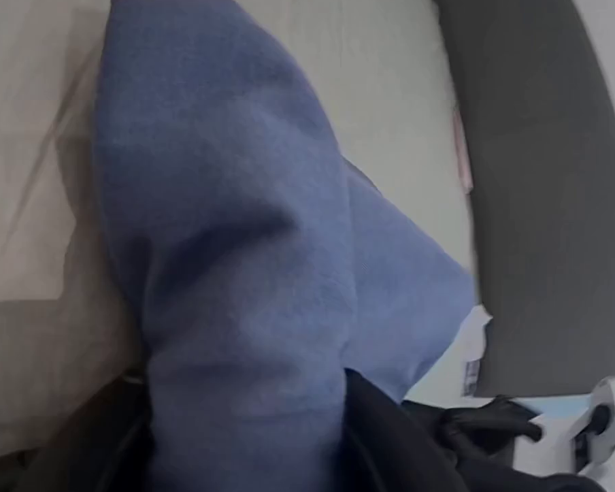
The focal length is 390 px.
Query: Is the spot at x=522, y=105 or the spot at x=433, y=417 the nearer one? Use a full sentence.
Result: Of the spot at x=522, y=105 and the spot at x=433, y=417, nearest the camera position is the spot at x=433, y=417.
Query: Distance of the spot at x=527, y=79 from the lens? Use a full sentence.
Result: The spot at x=527, y=79 appears at a camera distance of 996mm.
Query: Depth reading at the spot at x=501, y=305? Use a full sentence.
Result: The spot at x=501, y=305 sits 961mm from the camera.
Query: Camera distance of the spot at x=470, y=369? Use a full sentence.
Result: The spot at x=470, y=369 sits 900mm from the camera.
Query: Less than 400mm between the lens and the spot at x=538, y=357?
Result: No
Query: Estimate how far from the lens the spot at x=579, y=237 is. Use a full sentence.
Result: Relative to the camera, the spot at x=579, y=237 sits at a depth of 883mm.
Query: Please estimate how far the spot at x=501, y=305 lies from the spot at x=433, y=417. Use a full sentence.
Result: Going straight from the spot at x=501, y=305 to the spot at x=433, y=417 covers 897mm.
